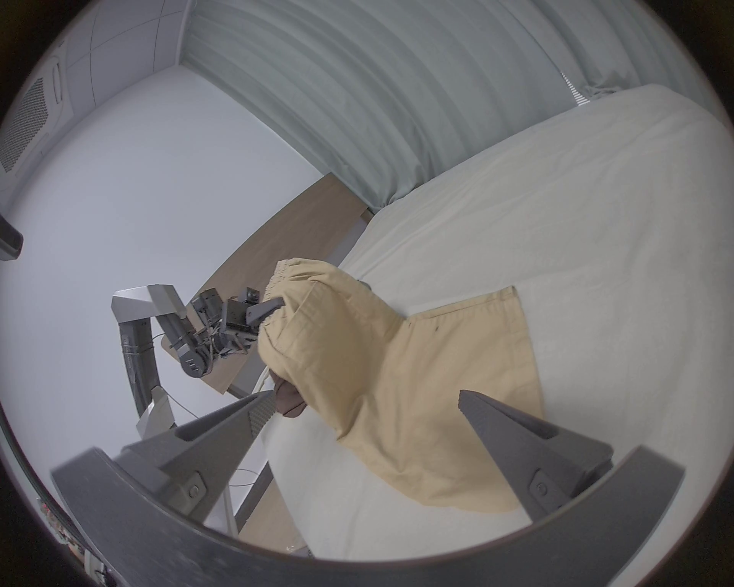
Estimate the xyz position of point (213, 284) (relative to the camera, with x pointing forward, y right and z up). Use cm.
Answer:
(82.6, -74.6, 4.9)

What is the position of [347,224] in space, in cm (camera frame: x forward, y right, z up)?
(131.7, -12.5, 47.8)

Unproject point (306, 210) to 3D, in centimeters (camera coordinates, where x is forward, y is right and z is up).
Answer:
(117.4, -37.7, 53.4)

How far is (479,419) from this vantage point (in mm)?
71

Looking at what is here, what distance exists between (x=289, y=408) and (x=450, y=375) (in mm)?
394

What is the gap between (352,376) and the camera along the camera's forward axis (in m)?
0.295

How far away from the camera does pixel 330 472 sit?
25.2 cm

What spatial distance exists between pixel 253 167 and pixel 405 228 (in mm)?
1092

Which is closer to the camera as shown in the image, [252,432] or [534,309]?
[252,432]

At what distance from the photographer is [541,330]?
0.602 feet

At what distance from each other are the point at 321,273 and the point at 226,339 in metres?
0.199

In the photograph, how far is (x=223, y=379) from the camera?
76.4 cm

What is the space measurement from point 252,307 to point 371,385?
226 mm

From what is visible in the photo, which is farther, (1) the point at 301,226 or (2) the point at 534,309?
(1) the point at 301,226

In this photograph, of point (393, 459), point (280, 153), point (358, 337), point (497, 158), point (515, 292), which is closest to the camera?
point (393, 459)

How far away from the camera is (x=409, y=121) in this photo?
2.881 ft

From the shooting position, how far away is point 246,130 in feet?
3.379

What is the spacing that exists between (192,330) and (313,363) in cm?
27.4

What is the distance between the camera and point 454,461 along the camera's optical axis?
160 millimetres

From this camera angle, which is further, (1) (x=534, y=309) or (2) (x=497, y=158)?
(2) (x=497, y=158)

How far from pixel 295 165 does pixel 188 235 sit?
85.9 centimetres

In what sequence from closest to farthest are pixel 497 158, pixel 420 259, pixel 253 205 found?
pixel 420 259, pixel 497 158, pixel 253 205

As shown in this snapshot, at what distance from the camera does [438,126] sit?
0.819 meters
